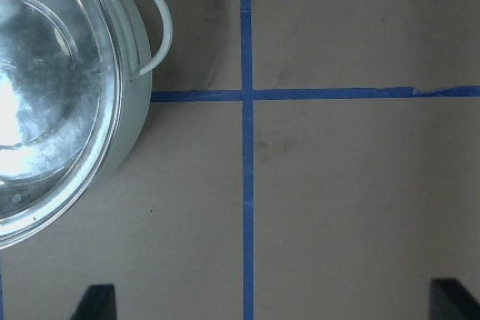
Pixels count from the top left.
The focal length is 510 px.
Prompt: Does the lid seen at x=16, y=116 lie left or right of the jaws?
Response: left

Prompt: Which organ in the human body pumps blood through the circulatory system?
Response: The heart pumps blood through the circulatory system.

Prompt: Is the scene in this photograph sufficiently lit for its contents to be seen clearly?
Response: Yes, it is adequately lit.

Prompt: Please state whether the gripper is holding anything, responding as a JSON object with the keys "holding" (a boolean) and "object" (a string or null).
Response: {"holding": false, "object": null}

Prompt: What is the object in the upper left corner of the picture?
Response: A round metal pot

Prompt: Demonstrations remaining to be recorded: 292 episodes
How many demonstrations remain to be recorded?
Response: There are 292 episodes remaining to be recorded.

